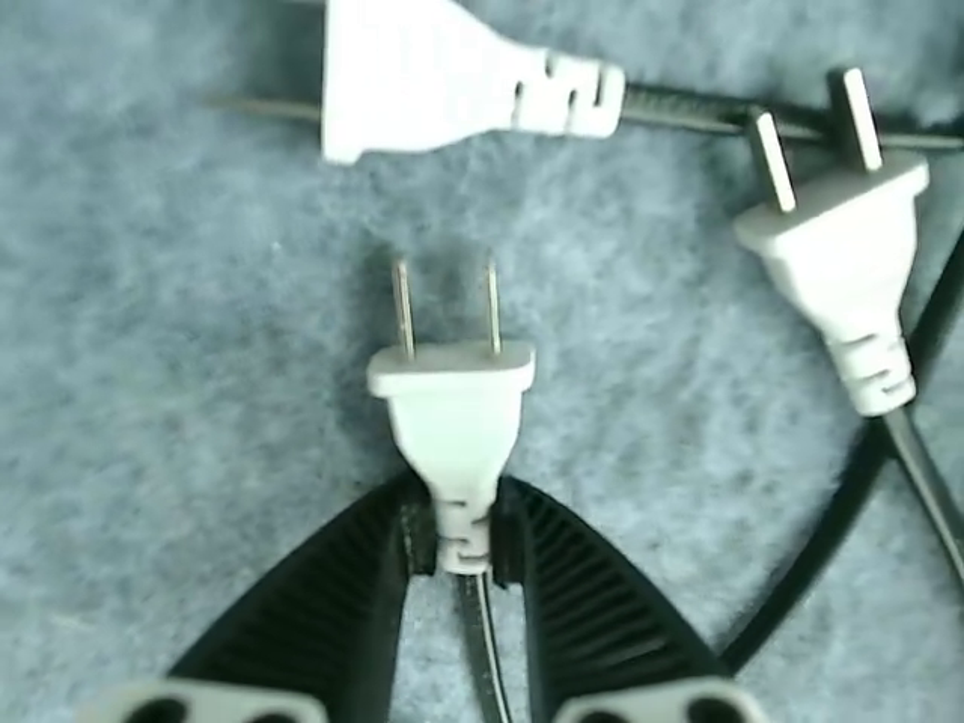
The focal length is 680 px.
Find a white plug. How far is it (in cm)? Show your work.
Position in the image: (419, 76)
Endpoints: (324, 82), (625, 82)
Size in the image = 625 - 324 = 301 px
Real size ≈ 4.1 cm
Depth = focal length · real size / size in the image = 680 · 4.1 / 301 = 9.3 cm
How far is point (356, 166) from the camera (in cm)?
10.0
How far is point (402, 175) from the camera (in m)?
0.101
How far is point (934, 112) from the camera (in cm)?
10.5
